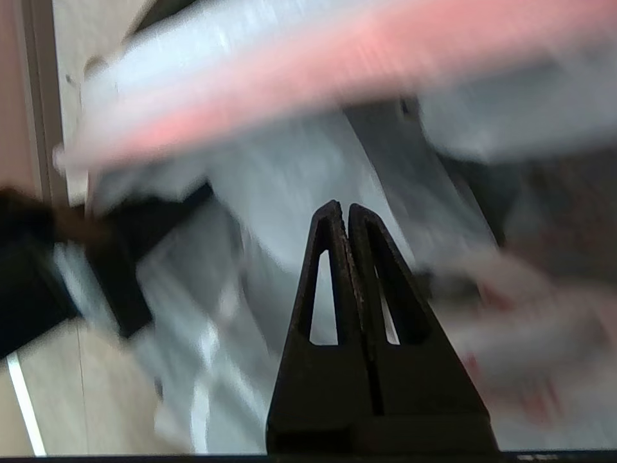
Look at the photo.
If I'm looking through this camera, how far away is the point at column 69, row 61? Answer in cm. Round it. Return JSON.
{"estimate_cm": 53}

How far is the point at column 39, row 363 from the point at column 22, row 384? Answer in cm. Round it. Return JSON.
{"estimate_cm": 10}

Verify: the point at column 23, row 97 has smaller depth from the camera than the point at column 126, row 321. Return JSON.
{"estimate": false}

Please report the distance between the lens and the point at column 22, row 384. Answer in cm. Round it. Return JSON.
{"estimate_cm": 82}

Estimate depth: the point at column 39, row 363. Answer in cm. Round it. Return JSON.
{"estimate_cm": 78}

